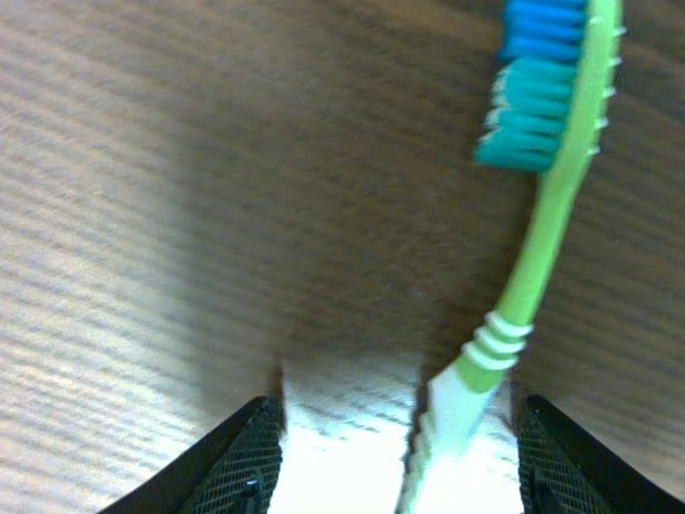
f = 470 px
camera-to-surface at column 20, row 256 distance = 3.8 inches
direct distance the surface at column 287, row 102–the surface at column 20, row 256 = 2.4 inches
depth at the surface at column 287, row 102 = 3.3 inches
lens-to-surface at column 276, row 24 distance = 3.2 inches
the surface at column 141, row 127 range from camera = 3.5 inches
